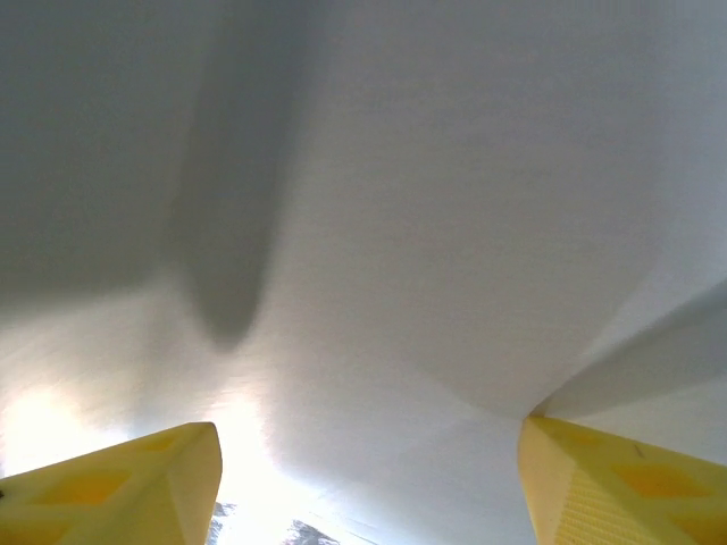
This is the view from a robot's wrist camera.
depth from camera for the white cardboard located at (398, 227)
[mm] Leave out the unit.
70

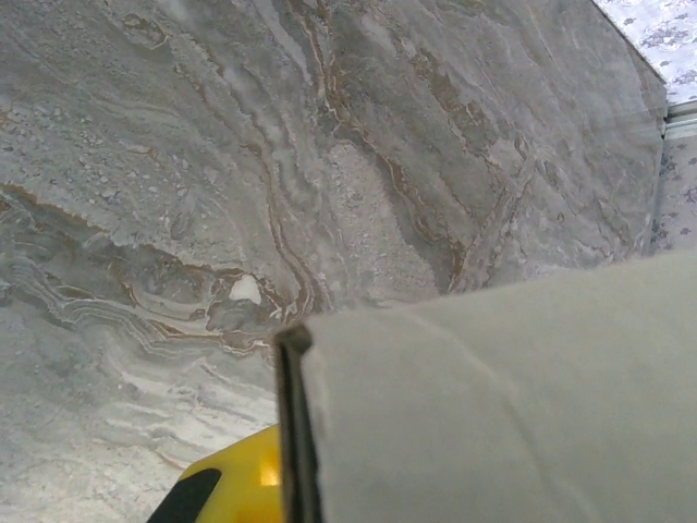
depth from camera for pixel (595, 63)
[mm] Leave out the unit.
516

